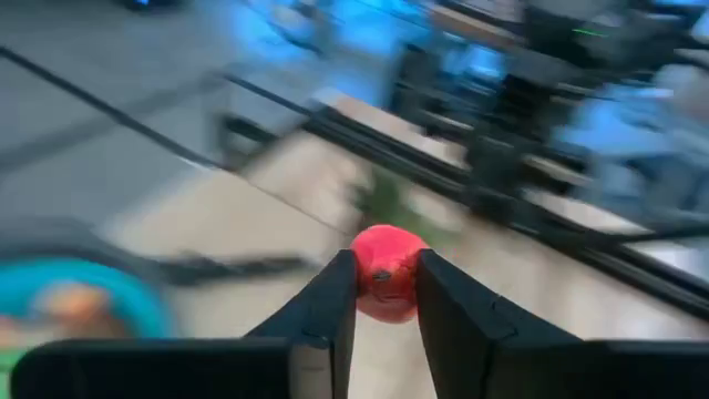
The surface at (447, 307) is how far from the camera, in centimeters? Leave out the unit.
7.6
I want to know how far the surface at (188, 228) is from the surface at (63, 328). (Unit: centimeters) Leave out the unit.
15.8
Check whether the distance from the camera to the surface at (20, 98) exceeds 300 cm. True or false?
False.
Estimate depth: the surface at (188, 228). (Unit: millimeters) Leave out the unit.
389
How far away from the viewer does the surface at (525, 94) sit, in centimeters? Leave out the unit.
32.9
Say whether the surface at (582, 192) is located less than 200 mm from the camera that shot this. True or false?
False.
